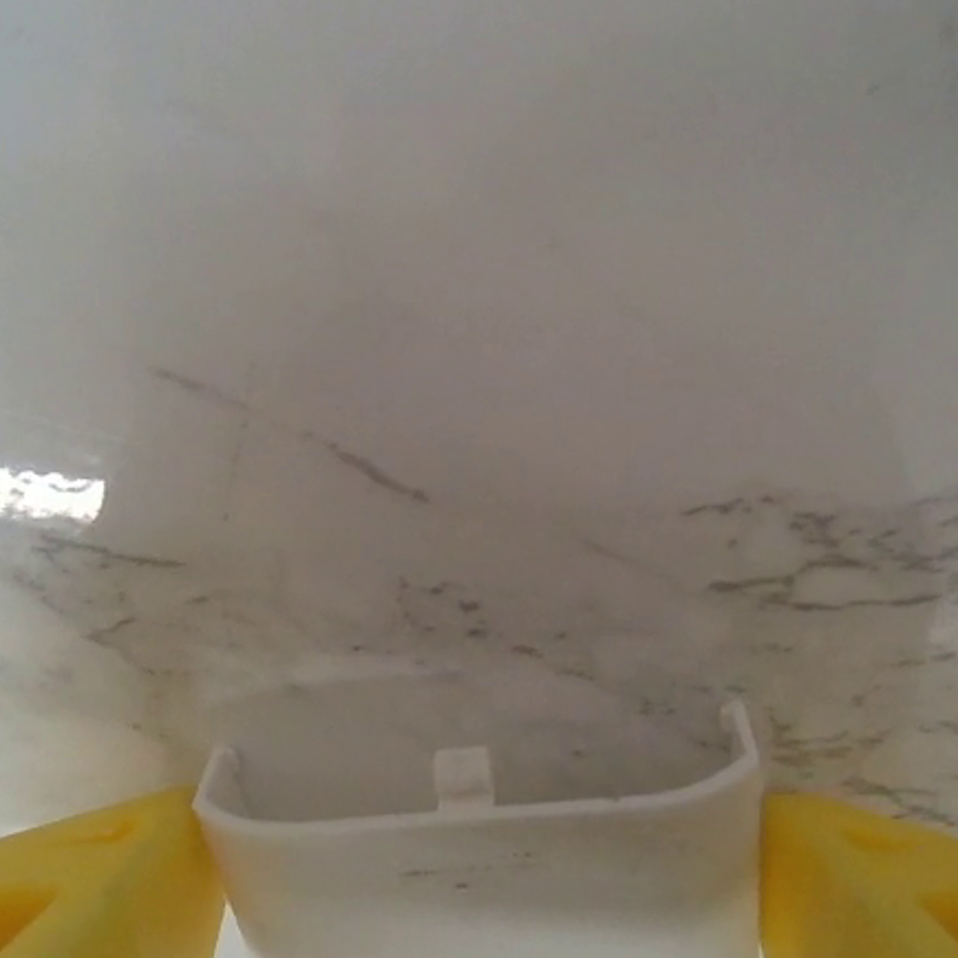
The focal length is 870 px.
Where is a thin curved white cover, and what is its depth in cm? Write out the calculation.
Location: (480, 866)
Edges: (229, 901), (755, 853)
Size in the image = sqrt((755 - 229)^2 + (901 - 853)^2) = 528 px
Real size: about 5.2 cm
Depth = focal length * real size / size in the image = 870 * 5.2 / 528 = 8.6 cm
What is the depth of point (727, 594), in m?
0.08
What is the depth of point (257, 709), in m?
0.09
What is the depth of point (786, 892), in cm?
8.3
